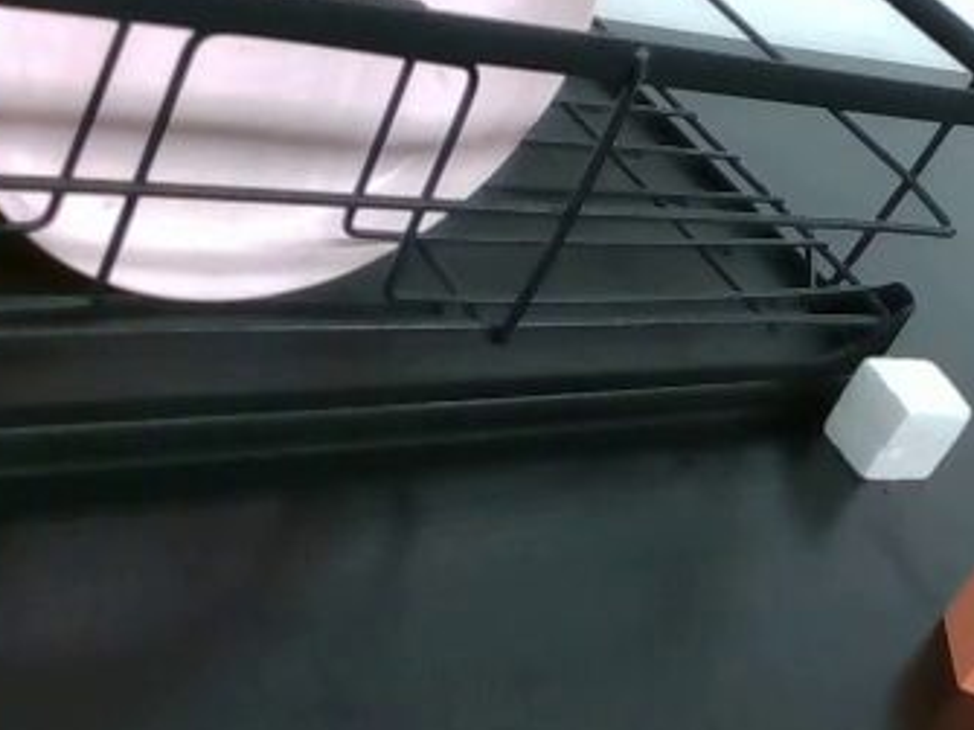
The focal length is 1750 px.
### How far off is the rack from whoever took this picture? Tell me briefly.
From where the picture was taken, the rack is about 62.6 cm away.

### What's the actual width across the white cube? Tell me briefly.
Edge to edge, the white cube spans 4.7 cm.

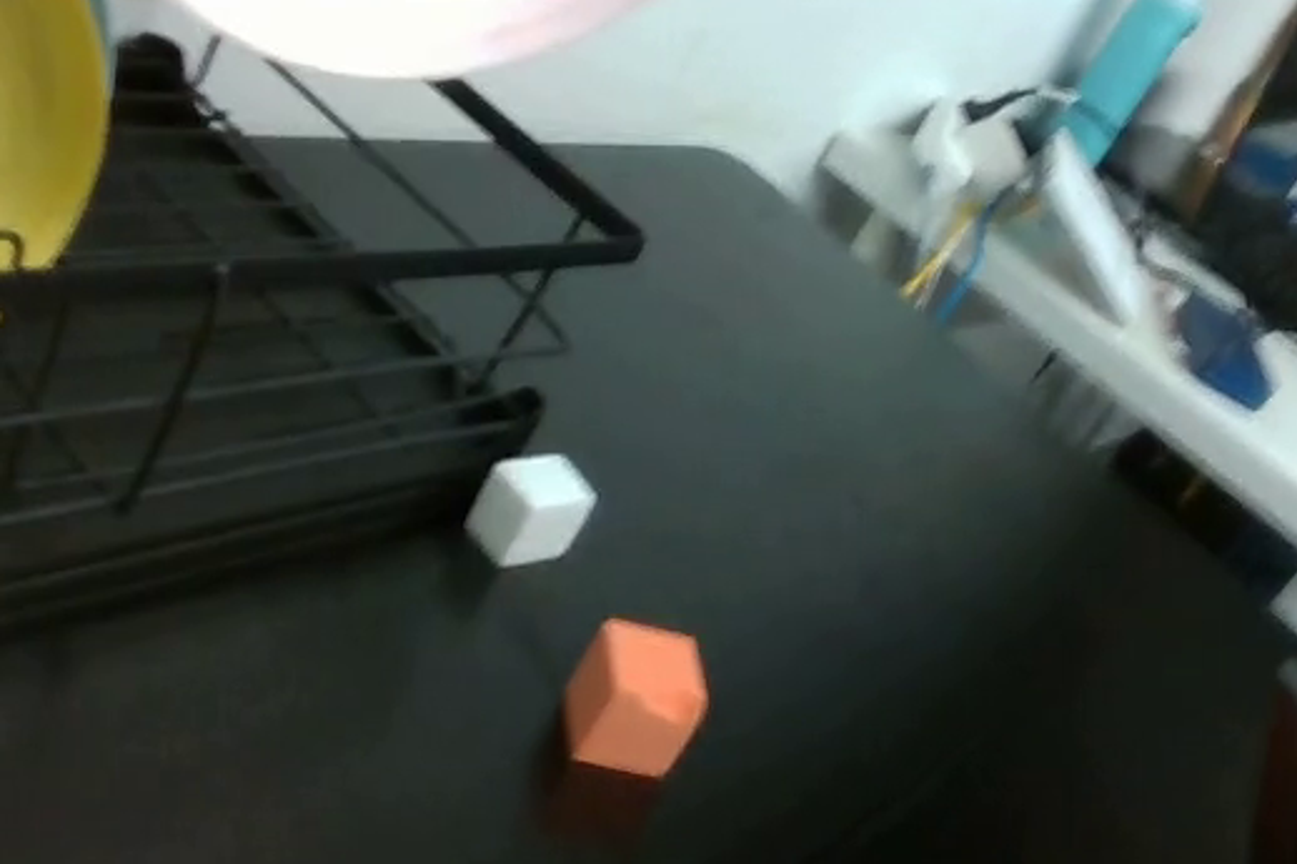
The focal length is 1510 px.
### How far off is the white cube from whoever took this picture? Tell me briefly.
From where the picture was taken, the white cube is about 60.2 cm away.

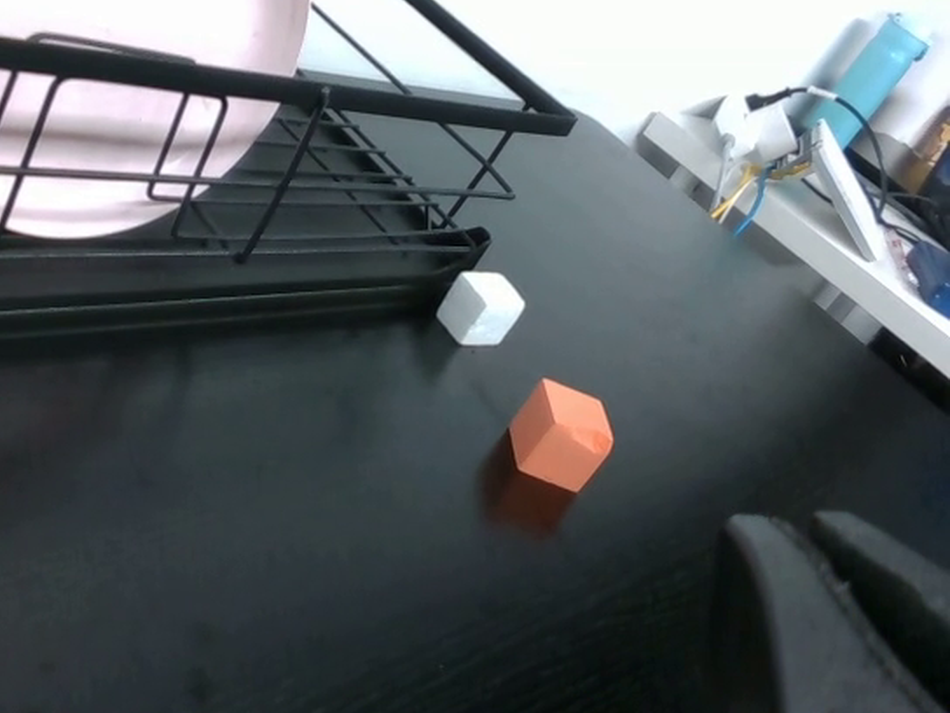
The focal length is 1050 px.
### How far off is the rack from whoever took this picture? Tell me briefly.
From where the picture was taken, the rack is about 62.7 cm away.

